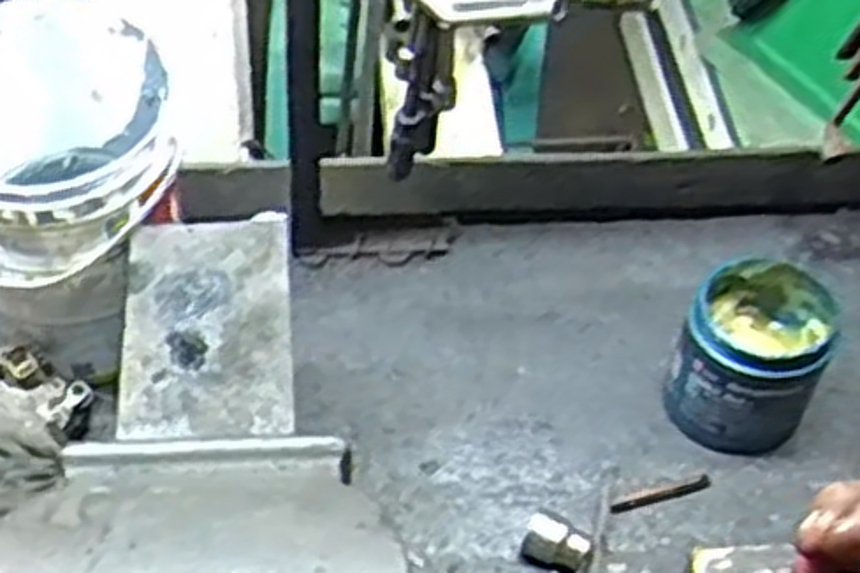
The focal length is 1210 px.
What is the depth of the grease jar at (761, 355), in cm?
81.3
